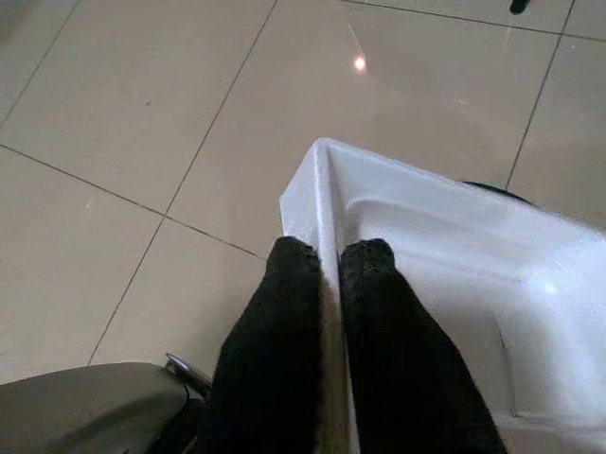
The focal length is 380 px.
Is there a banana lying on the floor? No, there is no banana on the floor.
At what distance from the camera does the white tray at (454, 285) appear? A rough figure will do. 186 mm, roughly.
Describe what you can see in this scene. Two dark gripper fingers reach in from the bottom and straddle one wall of a white, open container. Around it is a shiny tiled floor with dark grout lines and a bright reflection of a light. Part of a smooth greyish object shows in the lower left corner.
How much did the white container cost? I can't tell what it cost from the photo.
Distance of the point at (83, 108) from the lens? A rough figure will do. Roughly 839 mm.
